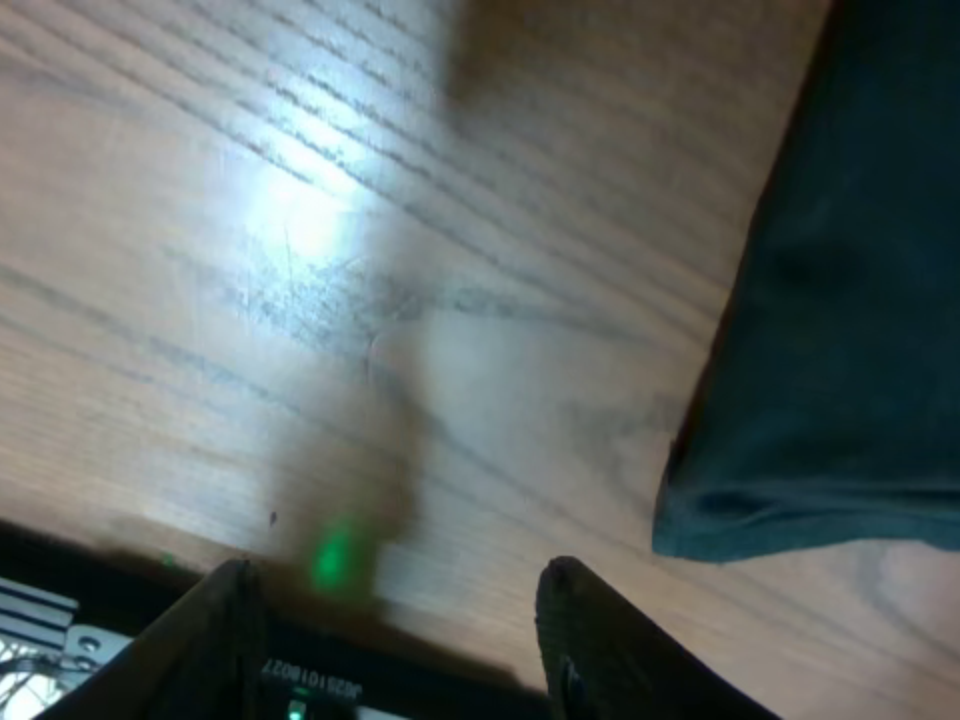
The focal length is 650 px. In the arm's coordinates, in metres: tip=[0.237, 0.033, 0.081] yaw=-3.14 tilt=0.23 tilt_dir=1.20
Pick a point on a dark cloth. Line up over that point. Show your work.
Dark cloth: pixel (857, 439)
Going straight down, the gripper lands at: (429, 267)
Offset right in the picture ≈ 0.125 m
Offset up in the picture ≈ -0.044 m
Picture right, in the arm's axes = (cos(yaw), sin(yaw)) = (cos(-3.14), sin(-3.14)) = (-1.000, -0.002)
Picture up, in the arm's axes = (-sin(yaw), cos(yaw)) = (0.002, -1.000)
Move = offset right · picture right + offset up · picture up = 0.125 · (-1.000, -0.002) + (-0.044) · (0.002, -1.000) = (-0.125, 0.044) m
Goal = tip + move = (0.237, 0.033) + (-0.125, 0.044) = (0.112, 0.077) m
Length of the move = √((-0.125)² + 0.044²) = 0.133 m
Lined up before moving (within 0.02 m)? 0.133 ≥ 0.02, so no
